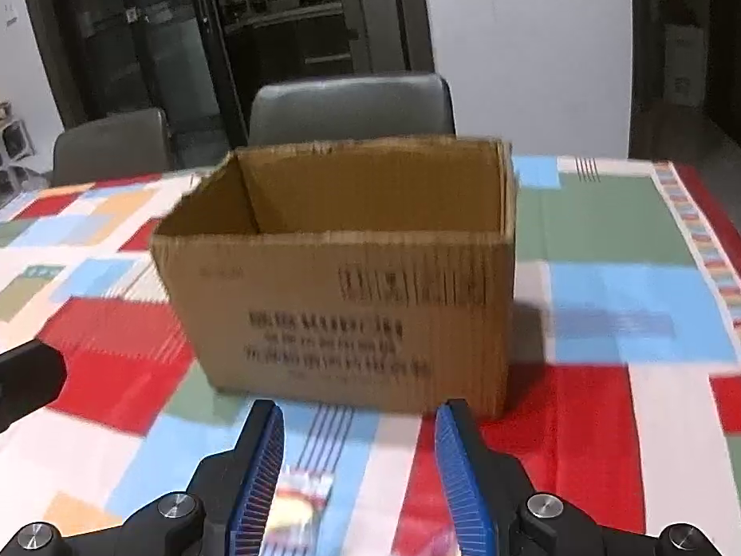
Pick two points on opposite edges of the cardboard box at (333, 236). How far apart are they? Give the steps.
True size ≈ 20.4 cm
Edges: (326, 402), (337, 142)
Apparent size = √((337 − 326)² + (402 − 142)²) = 260 px
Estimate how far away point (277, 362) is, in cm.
34.4
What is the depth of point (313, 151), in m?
0.395
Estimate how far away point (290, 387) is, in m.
0.359
